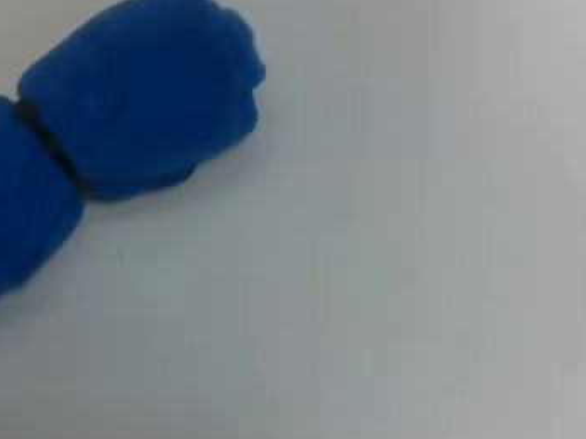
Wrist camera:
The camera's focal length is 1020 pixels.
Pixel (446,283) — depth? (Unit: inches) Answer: 15.6 in
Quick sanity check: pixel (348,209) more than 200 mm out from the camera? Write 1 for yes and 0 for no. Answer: 1
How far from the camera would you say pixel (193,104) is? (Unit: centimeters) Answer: 38.1 cm
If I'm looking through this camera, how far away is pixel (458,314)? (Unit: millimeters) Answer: 390 mm
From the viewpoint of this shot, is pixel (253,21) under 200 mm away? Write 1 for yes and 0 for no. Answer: 0
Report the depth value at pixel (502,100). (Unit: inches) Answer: 17.0 in
